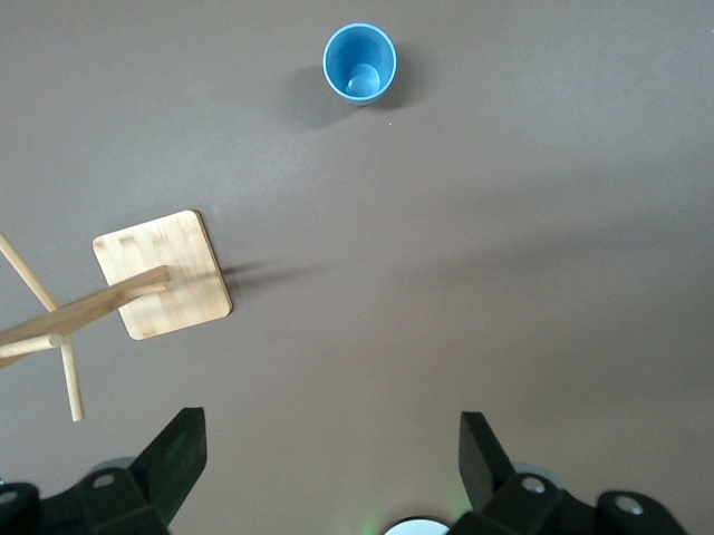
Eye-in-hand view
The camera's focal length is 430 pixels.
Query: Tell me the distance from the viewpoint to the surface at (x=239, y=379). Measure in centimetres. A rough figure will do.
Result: 66 cm
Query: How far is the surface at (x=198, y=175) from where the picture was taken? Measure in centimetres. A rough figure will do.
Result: 59 cm
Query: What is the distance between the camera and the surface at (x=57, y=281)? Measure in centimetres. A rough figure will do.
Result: 63 cm
